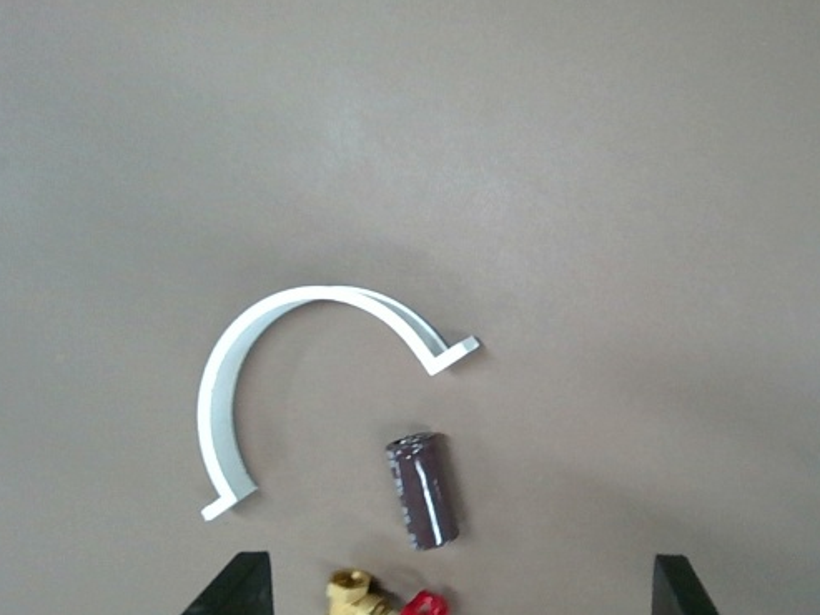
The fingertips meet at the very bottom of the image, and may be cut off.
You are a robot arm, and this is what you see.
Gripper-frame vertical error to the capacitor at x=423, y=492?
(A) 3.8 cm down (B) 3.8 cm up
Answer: (A)
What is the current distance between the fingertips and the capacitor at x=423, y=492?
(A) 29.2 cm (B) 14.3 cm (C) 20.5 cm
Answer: (C)
